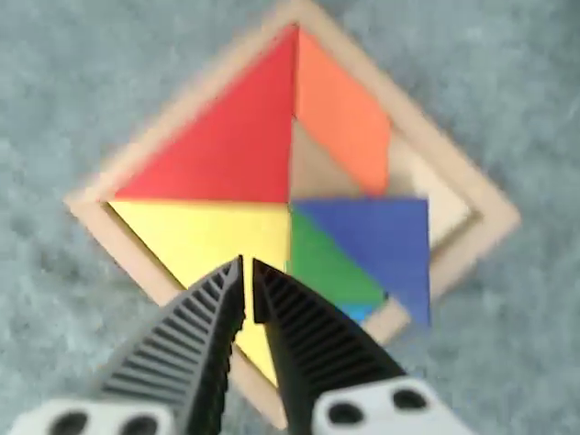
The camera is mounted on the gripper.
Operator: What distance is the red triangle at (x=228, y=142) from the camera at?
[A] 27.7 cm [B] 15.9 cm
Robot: B
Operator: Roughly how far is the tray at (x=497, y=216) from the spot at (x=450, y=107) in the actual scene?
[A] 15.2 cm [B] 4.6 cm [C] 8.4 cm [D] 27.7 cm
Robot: B
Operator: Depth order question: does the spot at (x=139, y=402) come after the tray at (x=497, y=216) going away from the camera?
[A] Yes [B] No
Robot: B
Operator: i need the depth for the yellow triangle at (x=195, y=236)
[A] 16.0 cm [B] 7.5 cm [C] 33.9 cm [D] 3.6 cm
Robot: A
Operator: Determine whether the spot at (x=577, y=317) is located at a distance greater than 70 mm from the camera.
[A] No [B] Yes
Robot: B
